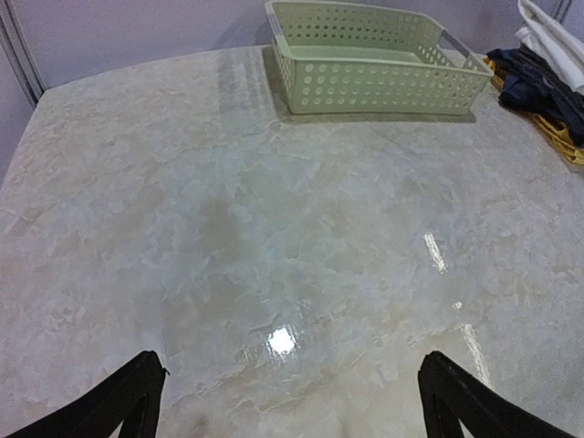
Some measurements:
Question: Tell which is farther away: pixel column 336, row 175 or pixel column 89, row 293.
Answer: pixel column 336, row 175

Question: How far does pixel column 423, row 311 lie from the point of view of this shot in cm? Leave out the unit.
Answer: 23.6

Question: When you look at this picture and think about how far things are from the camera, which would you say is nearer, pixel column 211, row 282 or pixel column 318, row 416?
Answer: pixel column 318, row 416

